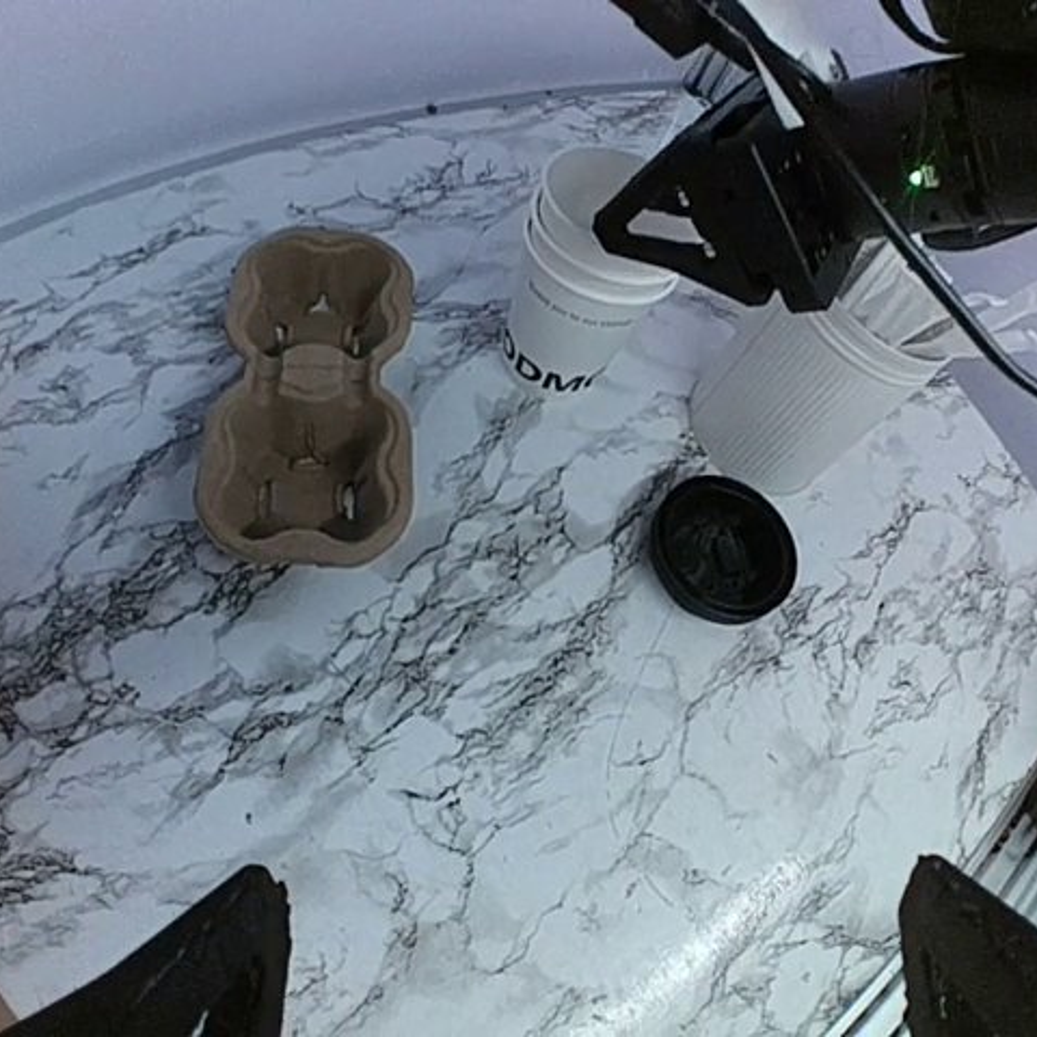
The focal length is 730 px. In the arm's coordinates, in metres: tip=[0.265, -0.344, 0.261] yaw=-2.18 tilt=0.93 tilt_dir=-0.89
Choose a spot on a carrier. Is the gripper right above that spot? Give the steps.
Carrier: at (316, 400)
Spot straight below the gripper: (410, 873)
Offset right in the image ≈ -0.070 m
Offset up in the image ≈ 0.222 m
Image right, in the arm's axes = (cos(yaw), sin(yaw)) = (cos(-2.18), sin(-2.18)) = (-0.572, -0.820)
Image up, in the arm's axes = (-sin(yaw), cos(yaw)) = (0.820, -0.572)
Move = offset right × image right + offset up × image up = -0.070 × (-0.572, -0.820) + 0.222 × (0.820, -0.572) = (0.222, -0.070) m
Goal = tip + move = (0.265, -0.344) + (0.222, -0.070) = (0.487, -0.414) m
Length of the move = √(0.222² + (-0.070)²) = 0.233 m
Lined up (within 0.02 m)? 0.233 ≥ 0.02, so no
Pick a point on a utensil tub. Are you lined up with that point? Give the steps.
Utensil tub: at (813, 389)
Spot straight below the gripper: (410, 873)
Offset right in the image ≈ 0.188 m
Offset up in the image ≈ 0.243 m
Image right, in the arm's axes = (cos(yaw), sin(yaw)) = (cos(-2.18), sin(-2.18)) = (-0.572, -0.820)
Image up, in the arm's axes = (-sin(yaw), cos(yaw)) = (0.820, -0.572)
Move = offset right × image right + offset up × image up = 0.188 × (-0.572, -0.820) + 0.243 × (0.820, -0.572) = (0.092, -0.293) m
Goal = tip + move = (0.265, -0.344) + (0.092, -0.293) = (0.357, -0.637) m
Length of the move = √(0.092² + (-0.293)²) = 0.307 m
Lined up (within 0.02 m)? 0.307 ≥ 0.02, so no
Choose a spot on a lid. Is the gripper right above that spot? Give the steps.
Lid: at (724, 547)
Spot straight below the gripper: (410, 873)
Offset right in the image ≈ 0.172 m
Offset up in the image ≈ 0.185 m
Image right, in the arm's axes = (cos(yaw), sin(yaw)) = (cos(-2.18), sin(-2.18)) = (-0.572, -0.820)
Image up, in the arm's axes = (-sin(yaw), cos(yaw)) = (0.820, -0.572)
Move = offset right × image right + offset up × image up = 0.172 × (-0.572, -0.820) + 0.185 × (0.820, -0.572) = (0.053, -0.247) m
Goal = tip + move = (0.265, -0.344) + (0.053, -0.247) = (0.318, -0.591) m
Length of the move = √(0.053² + (-0.247)²) = 0.253 m
Lined up (within 0.02 m)? 0.253 ≥ 0.02, so no
